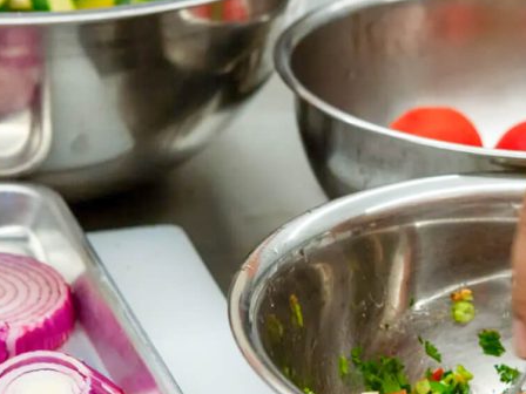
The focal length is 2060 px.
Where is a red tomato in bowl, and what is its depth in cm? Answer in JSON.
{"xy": [438, 126], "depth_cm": 92.9}
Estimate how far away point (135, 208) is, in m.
1.01
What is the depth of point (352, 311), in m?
0.83
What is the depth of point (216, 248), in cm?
97.9
